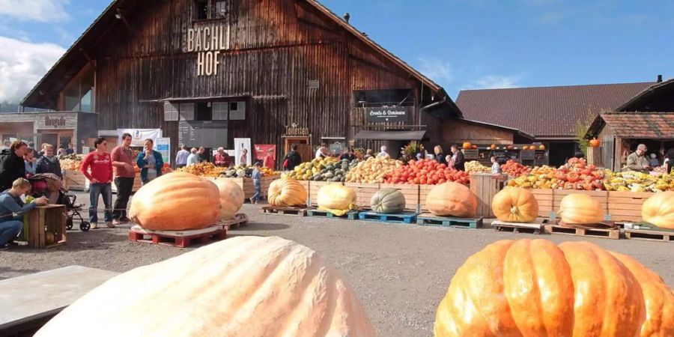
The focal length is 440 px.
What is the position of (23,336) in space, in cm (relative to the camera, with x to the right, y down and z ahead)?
(-141, 76, 198)

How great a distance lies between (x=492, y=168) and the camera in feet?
45.4

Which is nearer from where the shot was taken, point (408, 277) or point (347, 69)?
point (408, 277)

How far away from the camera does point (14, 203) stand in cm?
635

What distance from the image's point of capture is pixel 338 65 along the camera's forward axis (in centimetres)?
2044

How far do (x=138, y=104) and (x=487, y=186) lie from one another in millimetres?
20502

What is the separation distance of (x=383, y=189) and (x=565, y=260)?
8.13 metres

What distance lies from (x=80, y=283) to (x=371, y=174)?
9.55m

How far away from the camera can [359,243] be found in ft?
23.6

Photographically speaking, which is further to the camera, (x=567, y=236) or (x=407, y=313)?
(x=567, y=236)

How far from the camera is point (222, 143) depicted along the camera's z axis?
22.2m

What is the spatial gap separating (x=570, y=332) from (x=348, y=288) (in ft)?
4.02

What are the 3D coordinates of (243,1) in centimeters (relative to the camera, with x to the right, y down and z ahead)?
(-465, -834, 2192)

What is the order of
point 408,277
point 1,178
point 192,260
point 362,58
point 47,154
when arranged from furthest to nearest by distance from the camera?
point 362,58
point 47,154
point 1,178
point 408,277
point 192,260

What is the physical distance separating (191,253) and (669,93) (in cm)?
2271

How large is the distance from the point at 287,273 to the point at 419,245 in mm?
6049

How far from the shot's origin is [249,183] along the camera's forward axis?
13.2 meters

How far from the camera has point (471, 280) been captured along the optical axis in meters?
2.29

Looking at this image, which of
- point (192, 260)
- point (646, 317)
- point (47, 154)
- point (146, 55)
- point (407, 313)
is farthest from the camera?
point (146, 55)

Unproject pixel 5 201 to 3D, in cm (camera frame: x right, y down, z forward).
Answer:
(-473, 47, 629)

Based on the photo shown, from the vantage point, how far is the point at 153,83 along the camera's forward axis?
23.8 metres

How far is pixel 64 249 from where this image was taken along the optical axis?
650cm
